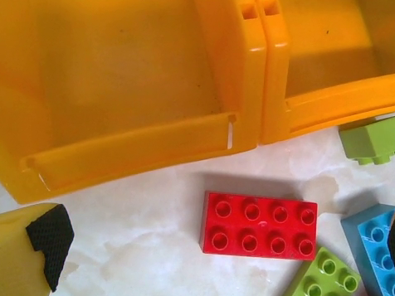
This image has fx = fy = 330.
To fit around the flat red brick near (259, 223), the fingers should spread 0.032m.
Taking its longest dimension, the flat red brick near (259, 223) measures about 0.064m.
